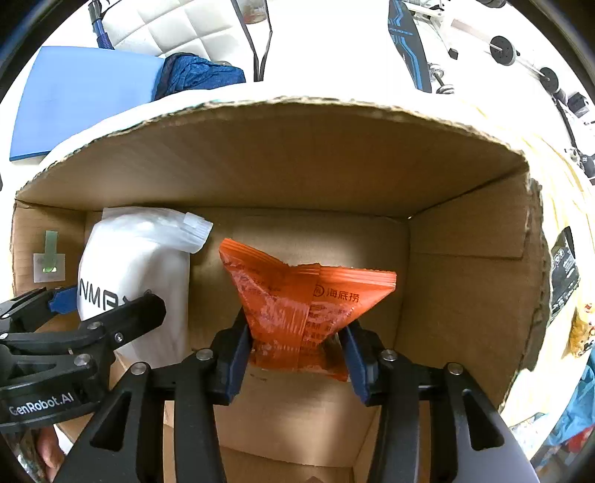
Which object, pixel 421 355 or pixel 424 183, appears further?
pixel 421 355

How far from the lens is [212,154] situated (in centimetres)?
7.0

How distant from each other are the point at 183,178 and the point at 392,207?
0.108m

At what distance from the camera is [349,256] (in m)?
0.144

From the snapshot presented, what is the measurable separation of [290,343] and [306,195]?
0.071m

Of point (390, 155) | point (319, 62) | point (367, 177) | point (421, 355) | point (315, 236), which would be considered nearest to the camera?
point (390, 155)

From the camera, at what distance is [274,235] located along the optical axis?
0.151m

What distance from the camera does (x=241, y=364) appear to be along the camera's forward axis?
79 mm

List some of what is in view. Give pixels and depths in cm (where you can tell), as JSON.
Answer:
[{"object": "blue mat", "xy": [82, 97]}, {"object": "orange snack packet", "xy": [298, 297], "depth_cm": 9.4}, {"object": "black packet", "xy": [563, 266]}, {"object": "white bag", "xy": [138, 268], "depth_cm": 11.8}, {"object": "yellow cloth", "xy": [573, 208]}]

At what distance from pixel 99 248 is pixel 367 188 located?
17.3cm

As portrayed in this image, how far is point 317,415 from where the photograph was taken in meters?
0.152

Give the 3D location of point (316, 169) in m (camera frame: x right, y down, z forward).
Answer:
(0.008, -0.030, 0.079)

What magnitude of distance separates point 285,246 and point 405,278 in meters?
0.083

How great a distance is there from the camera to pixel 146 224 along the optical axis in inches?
4.97

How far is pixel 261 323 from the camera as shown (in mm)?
94

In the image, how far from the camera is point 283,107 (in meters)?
0.044

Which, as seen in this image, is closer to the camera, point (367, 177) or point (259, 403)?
point (367, 177)

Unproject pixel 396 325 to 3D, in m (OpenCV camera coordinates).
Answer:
(0.069, 0.050, 0.141)
